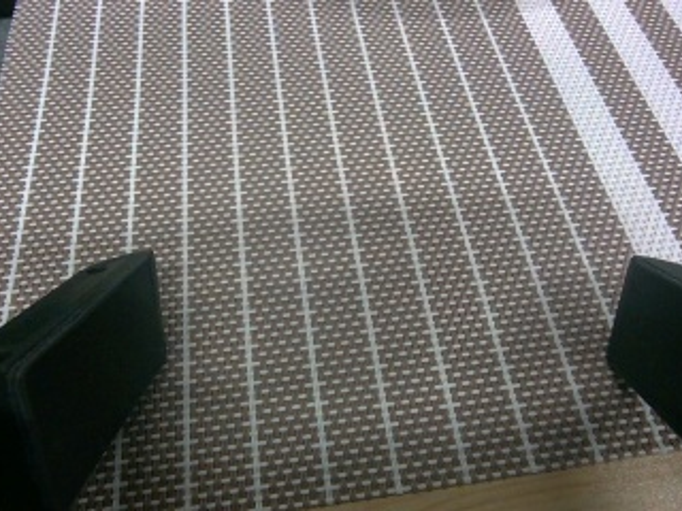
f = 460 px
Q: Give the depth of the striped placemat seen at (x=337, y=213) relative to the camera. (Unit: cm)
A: 11 cm
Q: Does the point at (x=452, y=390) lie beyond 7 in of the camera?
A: nope
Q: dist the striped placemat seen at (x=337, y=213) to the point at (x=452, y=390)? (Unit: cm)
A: 5 cm
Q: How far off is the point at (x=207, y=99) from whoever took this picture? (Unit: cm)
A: 12 cm
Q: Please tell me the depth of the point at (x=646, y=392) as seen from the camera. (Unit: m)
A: 0.08 m
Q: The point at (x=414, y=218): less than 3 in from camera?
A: nope
